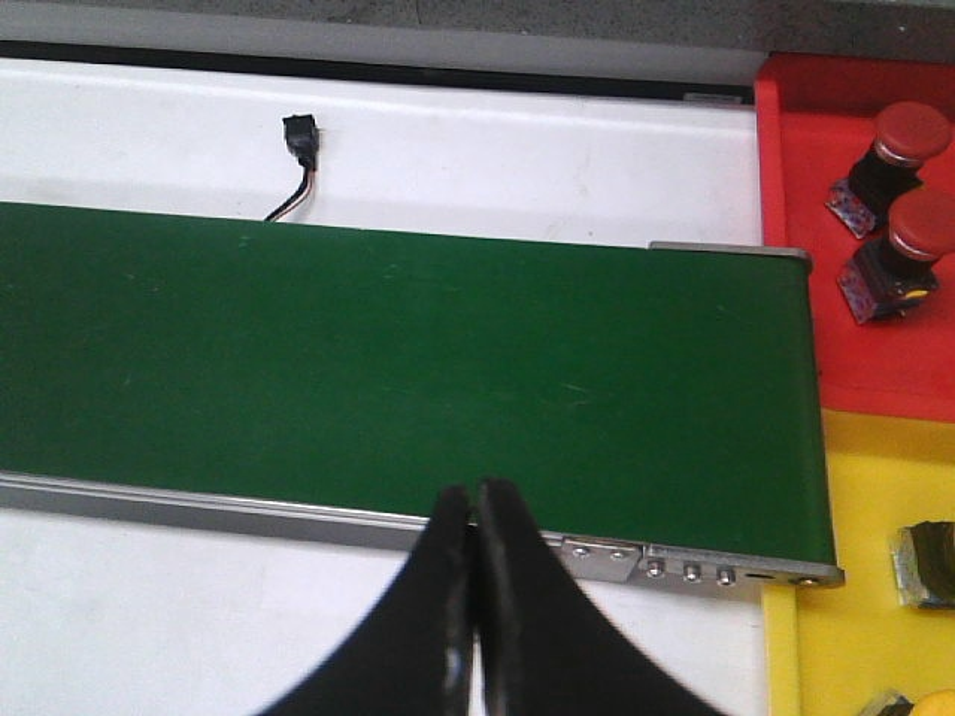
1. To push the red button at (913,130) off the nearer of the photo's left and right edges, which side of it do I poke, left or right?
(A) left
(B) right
A
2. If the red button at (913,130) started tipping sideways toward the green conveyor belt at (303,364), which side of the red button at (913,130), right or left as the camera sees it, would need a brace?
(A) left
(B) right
A
